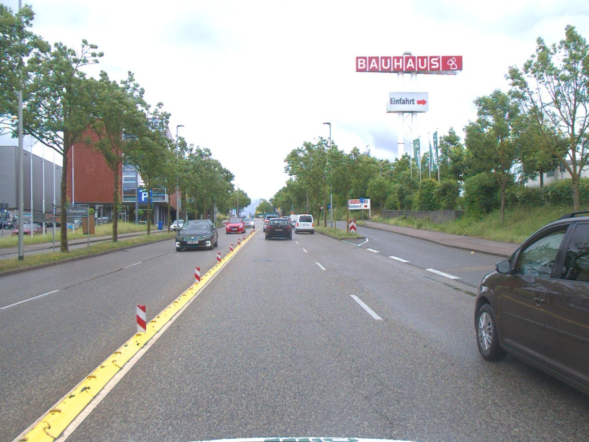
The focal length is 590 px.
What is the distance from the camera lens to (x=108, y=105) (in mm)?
28567

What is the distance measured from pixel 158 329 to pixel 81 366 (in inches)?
53.7

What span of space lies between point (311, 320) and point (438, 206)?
5153 cm

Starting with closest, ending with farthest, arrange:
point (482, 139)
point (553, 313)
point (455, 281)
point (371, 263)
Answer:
point (553, 313)
point (455, 281)
point (371, 263)
point (482, 139)

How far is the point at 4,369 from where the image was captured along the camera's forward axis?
622cm

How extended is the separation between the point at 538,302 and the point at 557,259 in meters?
0.45

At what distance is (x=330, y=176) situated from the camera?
5316 cm

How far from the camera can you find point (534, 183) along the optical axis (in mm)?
41334

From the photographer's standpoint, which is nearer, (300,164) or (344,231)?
(344,231)

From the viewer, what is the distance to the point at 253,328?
332 inches

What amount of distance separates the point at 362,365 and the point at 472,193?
39.2m

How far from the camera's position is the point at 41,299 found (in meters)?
12.6

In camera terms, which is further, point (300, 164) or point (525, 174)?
point (300, 164)

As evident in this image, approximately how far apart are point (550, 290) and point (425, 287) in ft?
28.2

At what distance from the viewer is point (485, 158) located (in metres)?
37.0

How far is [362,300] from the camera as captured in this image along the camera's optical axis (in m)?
11.5

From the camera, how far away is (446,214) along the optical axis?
49069 millimetres

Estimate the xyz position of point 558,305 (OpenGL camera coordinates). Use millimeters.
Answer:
(2323, -712, -5300)

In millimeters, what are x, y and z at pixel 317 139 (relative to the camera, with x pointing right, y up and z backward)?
(2559, 8464, -65110)

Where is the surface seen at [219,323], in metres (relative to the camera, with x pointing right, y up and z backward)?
(-1.10, -1.45, -8.74)

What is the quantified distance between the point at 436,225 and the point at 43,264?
3483 cm

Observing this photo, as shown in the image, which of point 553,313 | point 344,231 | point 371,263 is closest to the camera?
point 553,313

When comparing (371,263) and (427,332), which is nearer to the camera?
(427,332)
